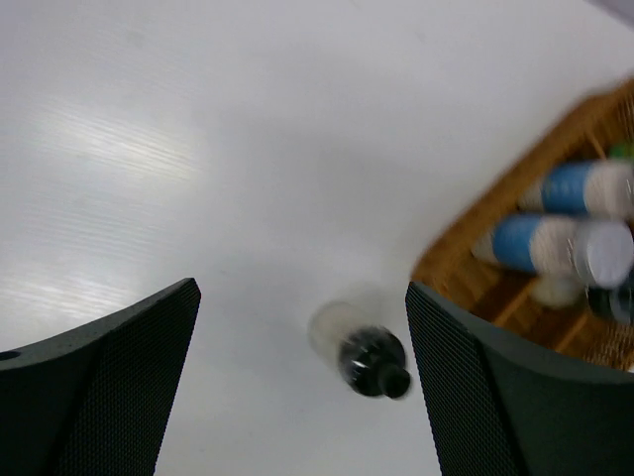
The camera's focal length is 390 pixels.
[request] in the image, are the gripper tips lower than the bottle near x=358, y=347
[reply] no
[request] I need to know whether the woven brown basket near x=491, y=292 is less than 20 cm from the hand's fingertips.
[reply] no
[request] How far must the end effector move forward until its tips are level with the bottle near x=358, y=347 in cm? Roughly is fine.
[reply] 6 cm
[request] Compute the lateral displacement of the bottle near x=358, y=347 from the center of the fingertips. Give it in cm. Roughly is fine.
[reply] 4 cm right
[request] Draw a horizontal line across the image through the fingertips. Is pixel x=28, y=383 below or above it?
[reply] below
